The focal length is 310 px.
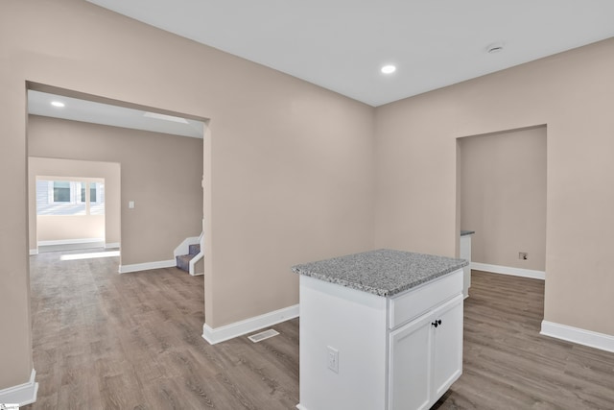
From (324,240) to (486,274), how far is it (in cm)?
342

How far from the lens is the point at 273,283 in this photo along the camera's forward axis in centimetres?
346

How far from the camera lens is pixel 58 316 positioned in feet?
11.7

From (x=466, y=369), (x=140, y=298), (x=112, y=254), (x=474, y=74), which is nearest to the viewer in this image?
(x=466, y=369)

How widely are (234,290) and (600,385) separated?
9.96ft

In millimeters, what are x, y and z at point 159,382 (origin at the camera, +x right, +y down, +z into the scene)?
(-1102, 1328, 2287)

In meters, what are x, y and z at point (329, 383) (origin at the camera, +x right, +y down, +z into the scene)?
(0.13, 1.04, 1.77)

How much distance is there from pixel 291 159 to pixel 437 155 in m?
1.94

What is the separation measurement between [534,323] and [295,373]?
2.72 metres

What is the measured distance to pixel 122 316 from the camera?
3.57 m

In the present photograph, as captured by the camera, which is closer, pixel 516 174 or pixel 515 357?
pixel 515 357

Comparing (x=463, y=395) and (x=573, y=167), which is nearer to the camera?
(x=463, y=395)

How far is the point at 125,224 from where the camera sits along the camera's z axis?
228 inches

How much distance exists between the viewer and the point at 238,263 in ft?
10.3

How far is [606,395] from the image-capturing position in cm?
211

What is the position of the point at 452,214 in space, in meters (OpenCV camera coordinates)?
(1.84, 0.12, 3.87)

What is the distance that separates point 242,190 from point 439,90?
112 inches

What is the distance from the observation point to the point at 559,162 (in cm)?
302

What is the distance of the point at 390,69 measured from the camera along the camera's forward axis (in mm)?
3428

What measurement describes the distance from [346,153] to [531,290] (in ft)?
11.1

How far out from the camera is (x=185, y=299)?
13.8ft

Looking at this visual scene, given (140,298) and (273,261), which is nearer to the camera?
(273,261)

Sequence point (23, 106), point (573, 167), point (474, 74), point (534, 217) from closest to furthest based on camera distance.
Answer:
point (23, 106)
point (573, 167)
point (474, 74)
point (534, 217)
